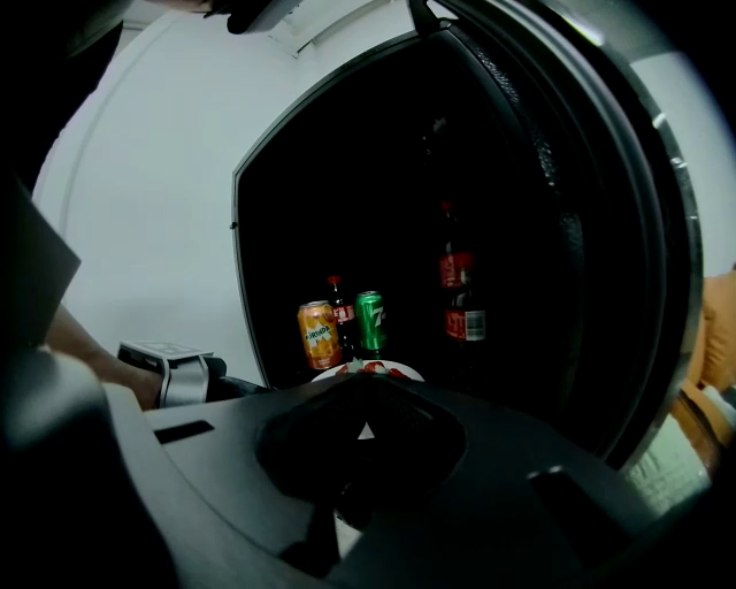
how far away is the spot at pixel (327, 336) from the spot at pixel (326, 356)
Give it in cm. It comes to 3.2 cm.
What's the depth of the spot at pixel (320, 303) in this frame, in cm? It's about 27.5 cm away.
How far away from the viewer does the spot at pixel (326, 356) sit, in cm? Around 26.2 cm.
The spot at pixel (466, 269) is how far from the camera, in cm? I'd estimate 16.5 cm.
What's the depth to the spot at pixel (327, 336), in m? Roughly 0.263 m.
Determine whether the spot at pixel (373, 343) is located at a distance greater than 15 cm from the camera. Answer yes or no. yes
